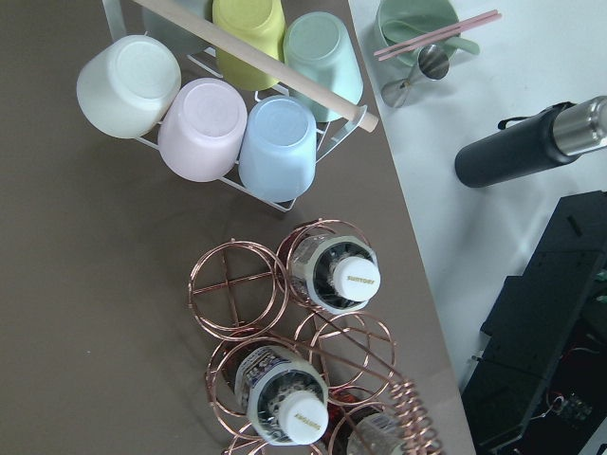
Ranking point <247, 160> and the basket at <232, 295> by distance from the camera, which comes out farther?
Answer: Probably the basket at <232, 295>.
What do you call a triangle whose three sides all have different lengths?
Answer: It is called a scalene triangle.
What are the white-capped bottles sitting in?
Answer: A copper-coloured wire holder.
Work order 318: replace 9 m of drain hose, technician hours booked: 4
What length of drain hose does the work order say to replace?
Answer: The work order says to replace 9 m of drain hose.
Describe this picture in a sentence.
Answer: Pastel cups sit upside down on a white rack beside a copper wire holder with white-capped bottles, all on a dark surface, with a green cup, a dark flask and a black device off to the right.
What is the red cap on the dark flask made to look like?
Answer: The cap isn't red; it's silver.
